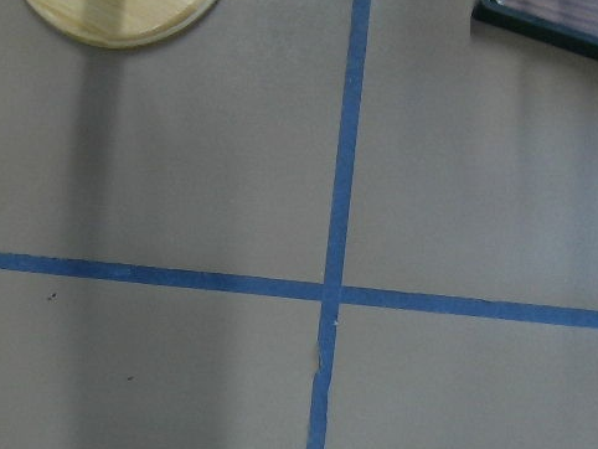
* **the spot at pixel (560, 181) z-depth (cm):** 33
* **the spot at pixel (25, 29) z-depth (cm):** 33
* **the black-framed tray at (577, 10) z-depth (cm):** 33
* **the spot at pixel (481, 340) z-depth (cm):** 33
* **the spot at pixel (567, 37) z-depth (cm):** 33
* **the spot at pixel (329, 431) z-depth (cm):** 32
